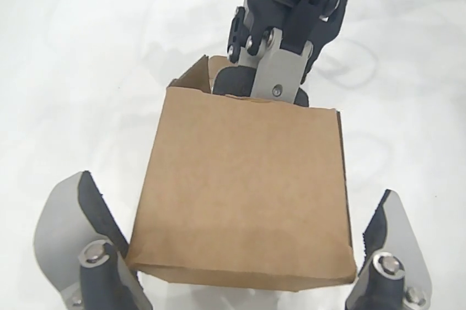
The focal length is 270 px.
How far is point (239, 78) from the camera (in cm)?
14.2
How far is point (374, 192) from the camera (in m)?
0.200
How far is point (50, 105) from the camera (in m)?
0.202
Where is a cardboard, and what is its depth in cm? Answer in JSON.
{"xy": [243, 202], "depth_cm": 9.6}
